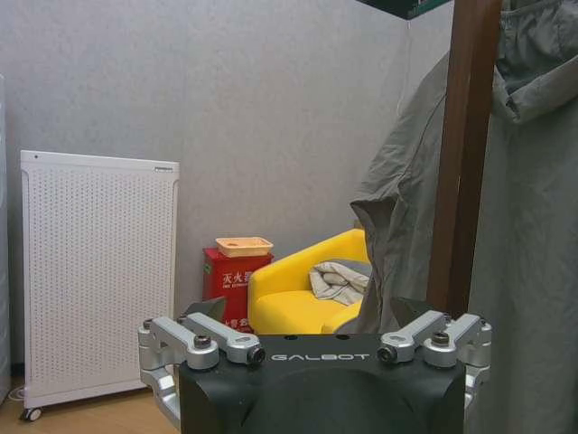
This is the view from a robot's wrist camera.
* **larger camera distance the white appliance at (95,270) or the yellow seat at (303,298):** yellow seat
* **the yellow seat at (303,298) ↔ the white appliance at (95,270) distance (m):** 0.95
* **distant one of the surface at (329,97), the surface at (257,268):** surface at (329,97)
